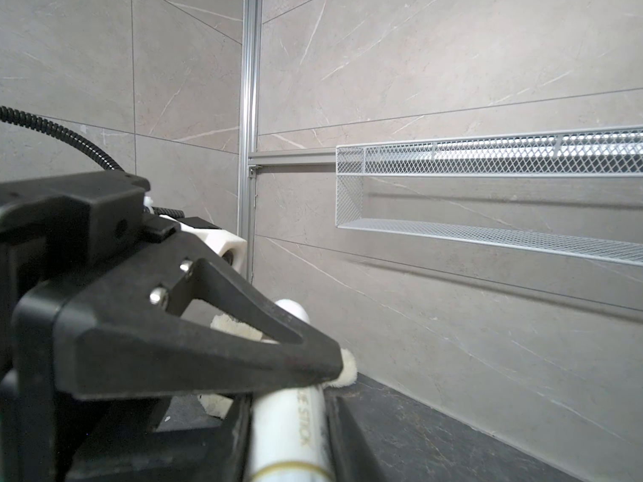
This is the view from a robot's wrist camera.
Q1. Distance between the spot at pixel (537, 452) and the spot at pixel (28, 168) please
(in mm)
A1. Roughly 900 mm.

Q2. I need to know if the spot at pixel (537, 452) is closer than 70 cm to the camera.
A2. yes

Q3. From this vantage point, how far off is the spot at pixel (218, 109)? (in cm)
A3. 69.0 cm, roughly.

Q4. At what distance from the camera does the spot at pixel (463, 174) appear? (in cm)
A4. I'd say 46.7 cm.

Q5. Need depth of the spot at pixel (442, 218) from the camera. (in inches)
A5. Approximately 20.7 in.

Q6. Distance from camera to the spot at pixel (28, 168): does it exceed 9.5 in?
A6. yes

